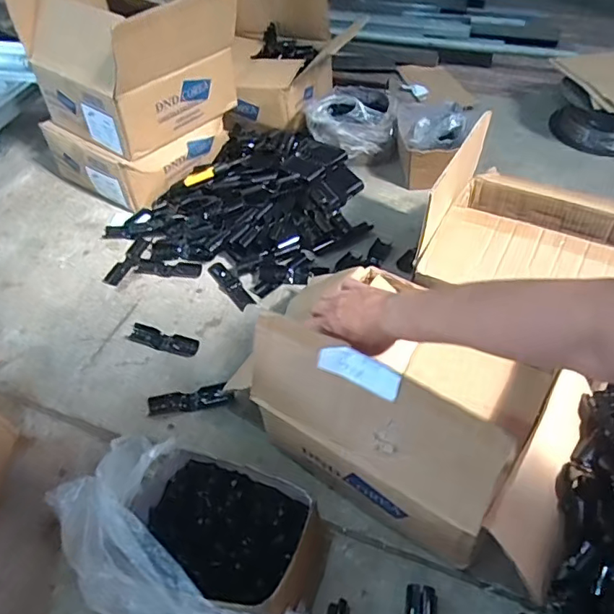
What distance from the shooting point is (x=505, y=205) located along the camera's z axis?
90.4cm

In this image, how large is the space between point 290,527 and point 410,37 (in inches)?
56.38

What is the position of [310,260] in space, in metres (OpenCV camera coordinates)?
(0.008, -0.090, 0.997)

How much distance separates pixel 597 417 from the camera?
648 millimetres

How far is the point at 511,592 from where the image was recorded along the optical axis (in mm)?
618

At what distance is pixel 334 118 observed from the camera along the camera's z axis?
1.135 meters

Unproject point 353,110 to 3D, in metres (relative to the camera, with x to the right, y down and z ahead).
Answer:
(0.101, -0.428, 1.116)

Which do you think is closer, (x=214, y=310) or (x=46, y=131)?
(x=214, y=310)

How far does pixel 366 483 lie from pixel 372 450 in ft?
0.187

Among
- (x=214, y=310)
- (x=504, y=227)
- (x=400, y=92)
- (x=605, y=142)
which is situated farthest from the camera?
(x=400, y=92)

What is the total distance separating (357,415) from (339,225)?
53.2cm

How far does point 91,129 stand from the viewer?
3.447ft

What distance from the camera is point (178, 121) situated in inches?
42.13

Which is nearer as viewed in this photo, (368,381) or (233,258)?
(368,381)

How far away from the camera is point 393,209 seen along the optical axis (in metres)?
1.087

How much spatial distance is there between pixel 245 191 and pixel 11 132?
74.9cm

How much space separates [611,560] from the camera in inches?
21.49

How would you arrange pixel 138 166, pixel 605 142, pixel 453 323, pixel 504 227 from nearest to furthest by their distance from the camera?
pixel 453 323 < pixel 504 227 < pixel 138 166 < pixel 605 142

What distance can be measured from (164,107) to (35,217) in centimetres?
38.8

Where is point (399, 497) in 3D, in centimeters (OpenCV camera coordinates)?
(10.3, 21.2, 58.7)

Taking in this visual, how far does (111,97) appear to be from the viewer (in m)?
0.956

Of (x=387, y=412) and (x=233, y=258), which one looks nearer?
(x=387, y=412)

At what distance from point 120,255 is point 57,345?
0.220 metres
